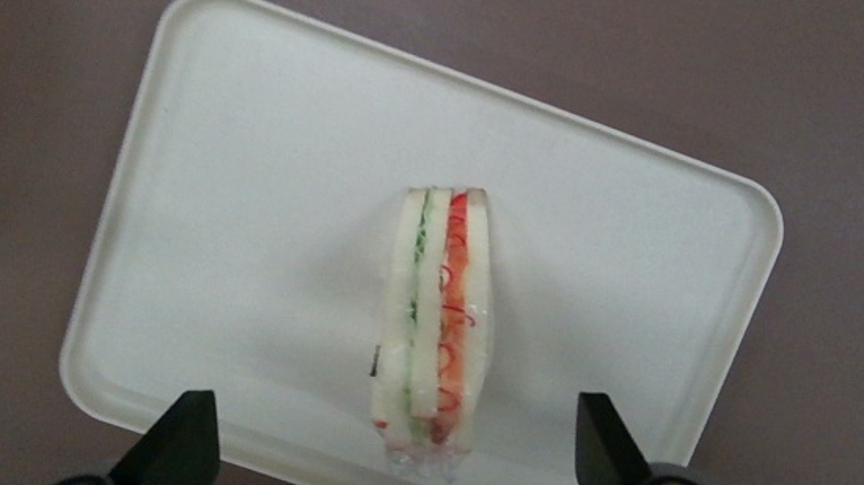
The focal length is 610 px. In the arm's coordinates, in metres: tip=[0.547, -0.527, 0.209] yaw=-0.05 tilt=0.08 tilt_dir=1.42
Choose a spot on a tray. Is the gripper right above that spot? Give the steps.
Tray: at (255, 215)
Going straight down, the gripper lands at: (420, 276)
Offset right in the image ≈ -0.099 m
Offset up in the image ≈ 0.029 m
Image right, in the arm's axes = (cos(yaw), sin(yaw)) = (cos(-0.05), sin(-0.05)) = (0.999, -0.050)
Image up, in the arm's axes = (-sin(yaw), cos(yaw)) = (0.050, 0.999)
Move = offset right × image right + offset up × image up = -0.099 × (0.999, -0.050) + 0.029 × (0.050, 0.999) = (-0.097, 0.034) m
Goal = tip + move = (0.547, -0.527) + (-0.097, 0.034) = (0.450, -0.493) m
Distance to move = √((-0.097)² + 0.034²) = 0.103 m
Lined up (within 0.02 m)? 0.103 ≥ 0.02, so no
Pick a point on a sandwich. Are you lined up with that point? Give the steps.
Sandwich: at (435, 319)
Going straight down, the gripper lands at: (420, 276)
Offset right in the image ≈ 0.008 m
Offset up in the image ≈ -0.020 m
Image right, in the arm's axes = (cos(yaw), sin(yaw)) = (cos(-0.05), sin(-0.05)) = (0.999, -0.050)
Image up, in the arm's axes = (-sin(yaw), cos(yaw)) = (0.050, 0.999)
Move = offset right × image right + offset up × image up = 0.008 × (0.999, -0.050) + (-0.020) × (0.050, 0.999) = (0.007, -0.020) m
Goal = tip + move = (0.547, -0.527) + (0.007, -0.020) = (0.554, -0.547) m
Distance to move = √(0.007² + (-0.020)²) = 0.021 m
Lined up (within 0.02 m)? 0.021 ≥ 0.02, so no
